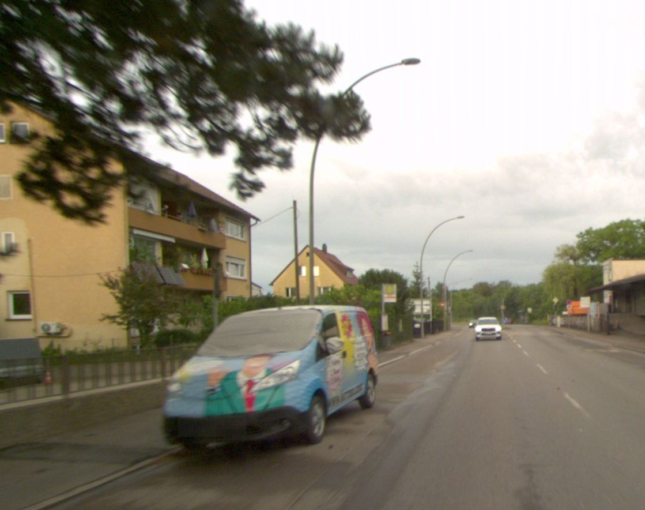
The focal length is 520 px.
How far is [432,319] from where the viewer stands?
2160 inches

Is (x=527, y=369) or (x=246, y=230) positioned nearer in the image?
(x=527, y=369)

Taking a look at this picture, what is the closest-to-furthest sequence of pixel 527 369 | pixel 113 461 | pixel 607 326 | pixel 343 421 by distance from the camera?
pixel 113 461 < pixel 343 421 < pixel 527 369 < pixel 607 326

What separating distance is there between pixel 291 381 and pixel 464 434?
250cm

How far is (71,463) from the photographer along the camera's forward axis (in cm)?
737

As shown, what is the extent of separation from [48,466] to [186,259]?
88.5ft

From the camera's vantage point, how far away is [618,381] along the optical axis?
11413 millimetres

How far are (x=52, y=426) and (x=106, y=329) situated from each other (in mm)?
21341

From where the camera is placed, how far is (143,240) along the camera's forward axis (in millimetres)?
31868

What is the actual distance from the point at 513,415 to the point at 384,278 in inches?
981

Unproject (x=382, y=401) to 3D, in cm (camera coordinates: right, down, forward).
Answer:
(124, 299, 1075)

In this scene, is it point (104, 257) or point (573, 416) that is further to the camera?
point (104, 257)

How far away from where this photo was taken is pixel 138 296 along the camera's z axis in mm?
26358

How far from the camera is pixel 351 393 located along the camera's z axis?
846cm

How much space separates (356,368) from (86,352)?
863 inches

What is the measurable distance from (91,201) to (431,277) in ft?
186

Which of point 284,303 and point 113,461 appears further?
point 284,303

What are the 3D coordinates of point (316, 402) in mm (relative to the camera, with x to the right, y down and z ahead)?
(-35, 1915, 7066)

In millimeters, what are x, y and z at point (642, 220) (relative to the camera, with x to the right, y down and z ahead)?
(41353, -5344, 61129)

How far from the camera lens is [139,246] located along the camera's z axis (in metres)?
31.5

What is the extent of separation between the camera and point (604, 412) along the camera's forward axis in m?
7.74

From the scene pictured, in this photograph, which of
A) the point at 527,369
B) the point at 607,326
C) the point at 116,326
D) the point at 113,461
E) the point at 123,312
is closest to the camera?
the point at 113,461

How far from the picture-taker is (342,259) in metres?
81.9
